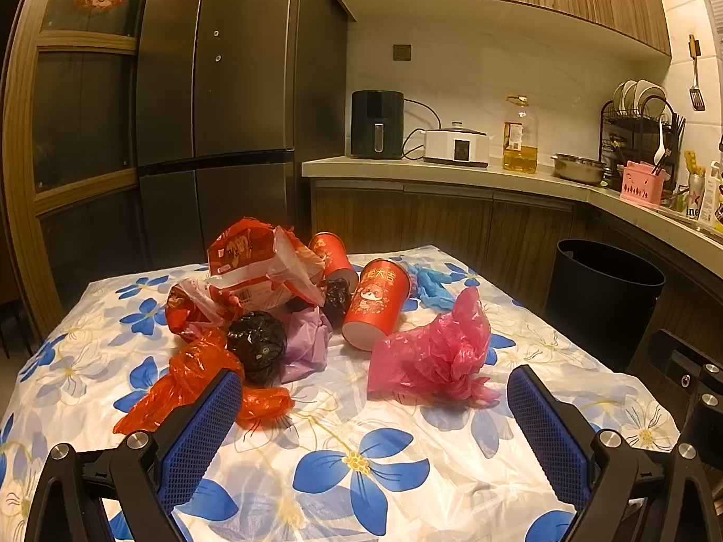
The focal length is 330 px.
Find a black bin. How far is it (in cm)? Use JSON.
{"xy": [604, 301], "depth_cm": 40.1}
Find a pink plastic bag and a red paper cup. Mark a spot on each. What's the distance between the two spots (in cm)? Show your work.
Pink plastic bag: pixel (436, 349), depth ≈ 26.9 cm
Red paper cup: pixel (378, 304), depth ≈ 32.9 cm
Gap across the image ≈ 5.9 cm
Depth gap = 32.9 - 26.9 = 6.0 cm
Total distance = √(gap across the image² + depth gap²) = √(5.9² + 6.0²) = 8.4 cm
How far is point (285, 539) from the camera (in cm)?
15.1
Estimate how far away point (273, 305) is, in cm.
33.3
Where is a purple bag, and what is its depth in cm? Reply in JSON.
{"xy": [305, 341], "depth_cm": 30.2}
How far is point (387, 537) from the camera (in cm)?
16.3
